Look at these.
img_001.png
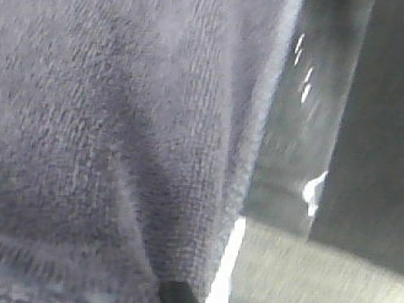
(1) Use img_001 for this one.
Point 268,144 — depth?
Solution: 276 mm
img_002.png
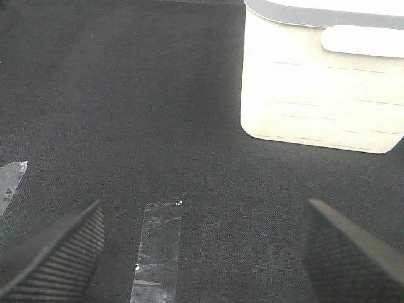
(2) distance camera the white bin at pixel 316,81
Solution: 341 mm
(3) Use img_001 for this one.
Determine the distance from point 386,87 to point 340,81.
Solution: 18 mm
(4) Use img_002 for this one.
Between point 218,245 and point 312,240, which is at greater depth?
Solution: Point 218,245
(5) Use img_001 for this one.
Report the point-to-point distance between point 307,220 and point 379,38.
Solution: 84 mm
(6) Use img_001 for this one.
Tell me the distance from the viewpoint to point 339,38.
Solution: 259 mm
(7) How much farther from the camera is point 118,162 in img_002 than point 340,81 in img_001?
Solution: 153 mm
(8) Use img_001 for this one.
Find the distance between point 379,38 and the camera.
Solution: 257 mm
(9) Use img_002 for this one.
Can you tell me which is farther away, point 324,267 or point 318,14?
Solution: Point 318,14
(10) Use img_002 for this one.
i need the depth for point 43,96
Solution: 493 mm
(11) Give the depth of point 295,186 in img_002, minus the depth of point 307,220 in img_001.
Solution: 115 mm
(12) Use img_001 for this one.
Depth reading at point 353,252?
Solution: 284 mm
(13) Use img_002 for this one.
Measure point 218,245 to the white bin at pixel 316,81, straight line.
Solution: 207 mm
